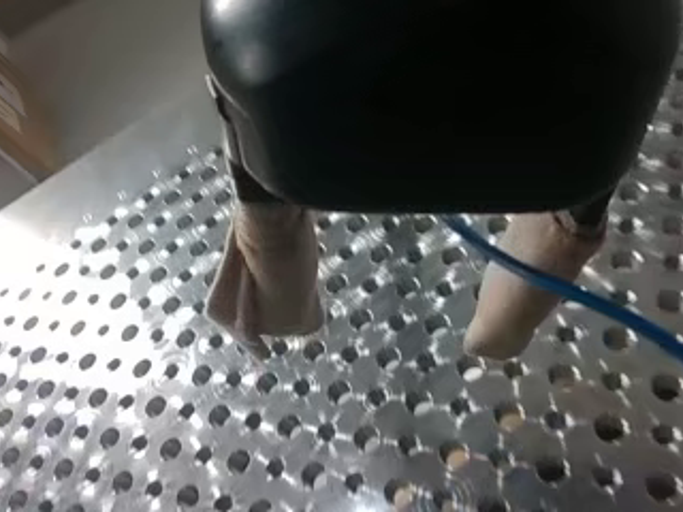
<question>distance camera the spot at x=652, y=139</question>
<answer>roughly 22.6cm</answer>
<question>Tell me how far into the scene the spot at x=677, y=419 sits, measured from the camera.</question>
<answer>roughly 17.1cm</answer>
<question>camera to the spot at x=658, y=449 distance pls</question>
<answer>roughly 16.9cm</answer>
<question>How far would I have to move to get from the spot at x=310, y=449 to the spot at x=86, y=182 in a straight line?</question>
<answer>roughly 20.4cm</answer>
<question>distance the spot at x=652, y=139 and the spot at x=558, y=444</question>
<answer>roughly 11.6cm</answer>
